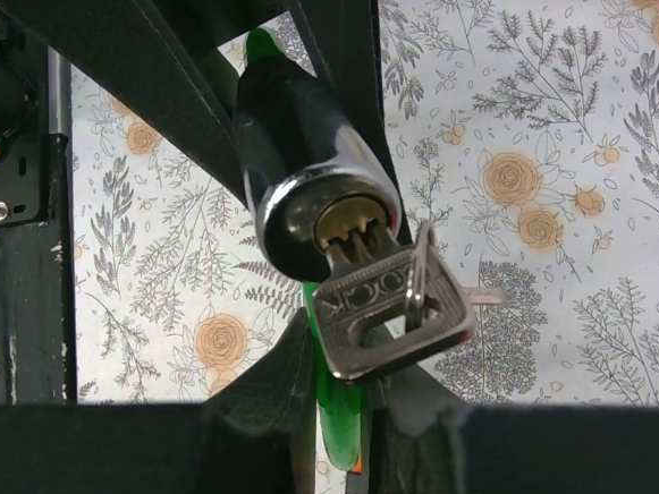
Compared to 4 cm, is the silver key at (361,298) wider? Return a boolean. False
